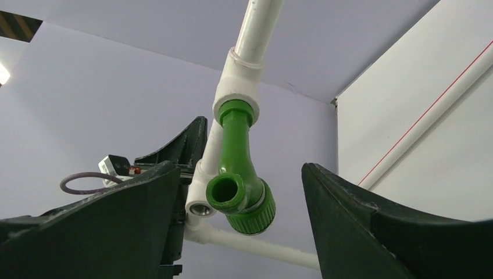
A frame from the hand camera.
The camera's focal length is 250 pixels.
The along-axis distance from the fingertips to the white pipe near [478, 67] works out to 10 in.
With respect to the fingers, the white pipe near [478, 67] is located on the right.
